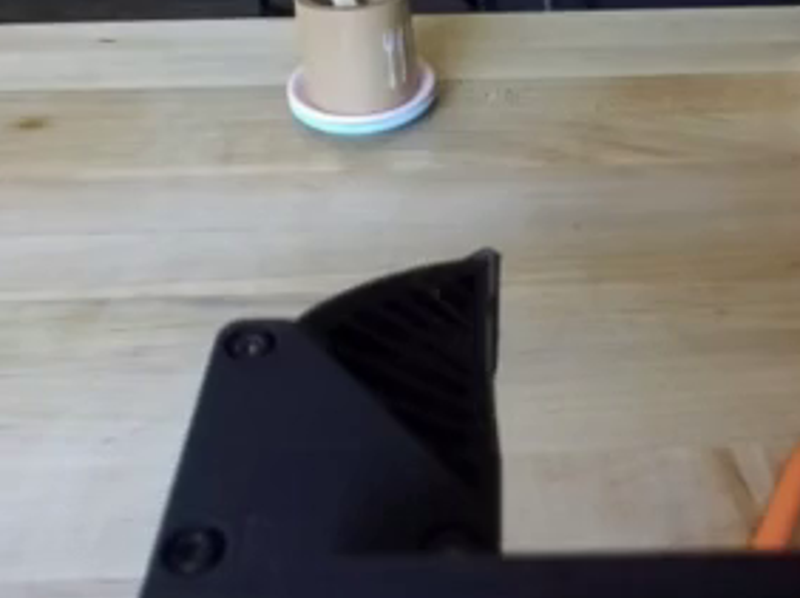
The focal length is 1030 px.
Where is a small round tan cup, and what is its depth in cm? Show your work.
Pixel: (358, 46)
Opposite edges: (300, 55), (412, 36)
Span in the image = sqrt((412 - 300)^2 + (55 - 36)^2) = 114 px
True span ≈ 5.5 cm
Distance from the camera = focal length * true span / span in the image = 1030 * 5.5 / 114 = 49.7 cm
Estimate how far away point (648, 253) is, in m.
0.427
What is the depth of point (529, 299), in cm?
40.8
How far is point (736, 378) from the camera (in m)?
0.376
